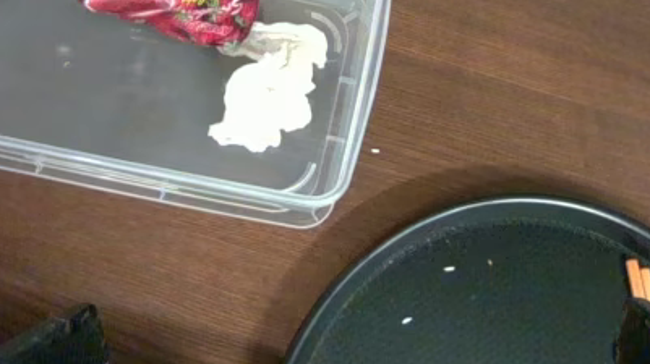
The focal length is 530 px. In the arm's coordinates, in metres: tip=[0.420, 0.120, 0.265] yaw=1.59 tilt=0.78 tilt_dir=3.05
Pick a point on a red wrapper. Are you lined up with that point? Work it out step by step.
Red wrapper: pixel (203, 10)
Going straight down, the gripper lands at: (320, 319)
Error right in the picture ~ -0.092 m
Error up in the picture ~ 0.213 m
Picture right, in the arm's axes = (cos(yaw), sin(yaw)) = (cos(1.59), sin(1.59)) = (-0.019, 1.000)
Picture up, in the arm's axes = (-sin(yaw), cos(yaw)) = (-1.000, -0.019)
Move = error right * picture right + error up * picture up = -0.092 * (-0.019, 1.000) + 0.213 * (-1.000, -0.019) = (-0.211, -0.096) m
Goal = tip + move = (0.420, 0.120) + (-0.211, -0.096) = (0.209, 0.024) m
Length of the move = sqrt((-0.211)**2 + (-0.096)**2) = 0.232 m
Lined up (within 0.02 m)? 0.232 >= 0.02, so no
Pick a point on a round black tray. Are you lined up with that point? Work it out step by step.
Round black tray: pixel (457, 334)
Going straight down, the gripper lands at: (320, 319)
Error right in the picture ~ 0.095 m
Error up in the picture ~ -0.009 m
Picture right, in the arm's axes = (cos(yaw), sin(yaw)) = (cos(1.59), sin(1.59)) = (-0.019, 1.000)
Picture up, in the arm's axes = (-sin(yaw), cos(yaw)) = (-1.000, -0.019)
Move = error right * picture right + error up * picture up = 0.095 * (-0.019, 1.000) + (-0.009) * (-1.000, -0.019) = (0.007, 0.095) m
Goal = tip + move = (0.420, 0.120) + (0.007, 0.095) = (0.427, 0.215) m
Length of the move = sqrt(0.007**2 + 0.095**2) = 0.095 m
Lined up (within 0.02 m)? 0.095 >= 0.02, so no
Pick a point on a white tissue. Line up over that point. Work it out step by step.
White tissue: pixel (286, 46)
Going straight down, the gripper lands at: (320, 319)
Error right in the picture ~ -0.030 m
Error up in the picture ~ 0.184 m
Picture right, in the arm's axes = (cos(yaw), sin(yaw)) = (cos(1.59), sin(1.59)) = (-0.019, 1.000)
Picture up, in the arm's axes = (-sin(yaw), cos(yaw)) = (-1.000, -0.019)
Move = error right * picture right + error up * picture up = -0.030 * (-0.019, 1.000) + 0.184 * (-1.000, -0.019) = (-0.183, -0.033) m
Goal = tip + move = (0.420, 0.120) + (-0.183, -0.033) = (0.237, 0.087) m
Length of the move = sqrt((-0.183)**2 + (-0.033)**2) = 0.186 m
Already lined up (within 0.02 m)? 0.186 >= 0.02, so no
